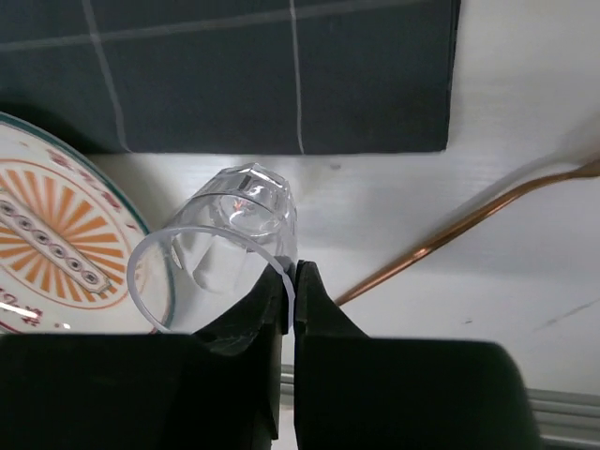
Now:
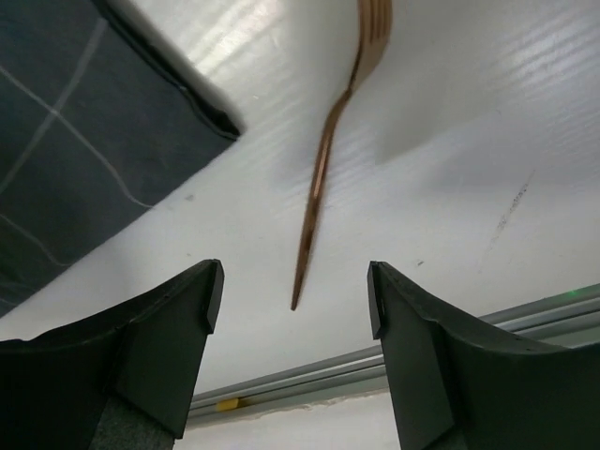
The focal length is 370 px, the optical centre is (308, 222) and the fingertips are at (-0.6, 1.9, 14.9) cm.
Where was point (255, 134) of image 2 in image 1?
[456, 151]
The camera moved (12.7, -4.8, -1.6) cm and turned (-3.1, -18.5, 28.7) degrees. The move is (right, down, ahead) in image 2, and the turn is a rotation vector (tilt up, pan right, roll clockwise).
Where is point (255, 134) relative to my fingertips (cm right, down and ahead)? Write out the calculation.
In image 1: (456, 151)
Lens distortion: small
Without the rotation = (456, 151) rotated by (3.1, 18.5, -28.7) degrees = (545, 6)
Parallax in x = 545 - 255 = 290 px
Pixels from centre = 545 - 308 = 237 px
Depth = (focal length * move right - pixels from centre * move ahead) / parallax = (370 * 12.7 - 237 * (-1.6)) / 290 = (4699 - (-379.2)) / 290 = 5078.2 / 290 = 17.5 cm
Right of the camera = (x - centre x) * depth / focal length = (255 - 308) * 17.5 / 370 = -2.5 cm
Down from the camera = (y - centre y) * depth / focal length = (134 - 222) * 17.5 / 370 = -4.2 cm
From the fingertips = (right, down, depth) - fingertips = (-2.5, -4.2, 17.5) - (-0.6, 1.9, 14.9) = (-1.9, -6.1, 2.6) cm
Between the fingers? no
